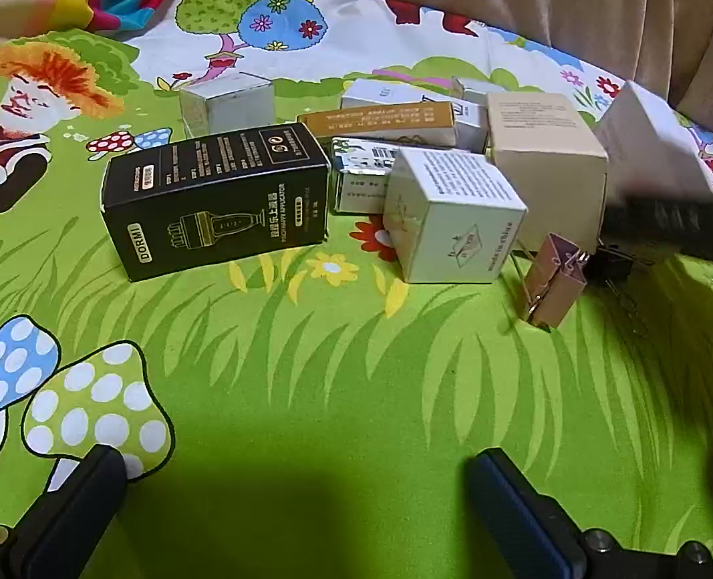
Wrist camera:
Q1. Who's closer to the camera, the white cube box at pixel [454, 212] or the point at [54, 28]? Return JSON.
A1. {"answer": "white cube box at pixel [454, 212]"}

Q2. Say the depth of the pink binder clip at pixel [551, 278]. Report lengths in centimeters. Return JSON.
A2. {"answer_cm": 14.4}

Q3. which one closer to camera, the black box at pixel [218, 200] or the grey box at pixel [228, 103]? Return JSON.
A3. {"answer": "black box"}

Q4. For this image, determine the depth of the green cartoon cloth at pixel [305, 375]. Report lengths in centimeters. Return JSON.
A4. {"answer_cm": 12.8}

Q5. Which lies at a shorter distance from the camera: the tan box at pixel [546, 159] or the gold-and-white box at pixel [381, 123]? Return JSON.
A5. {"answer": "tan box"}

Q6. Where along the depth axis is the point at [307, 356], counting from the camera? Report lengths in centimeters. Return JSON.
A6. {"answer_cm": 13.4}

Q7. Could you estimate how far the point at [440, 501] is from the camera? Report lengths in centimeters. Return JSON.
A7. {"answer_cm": 10.5}

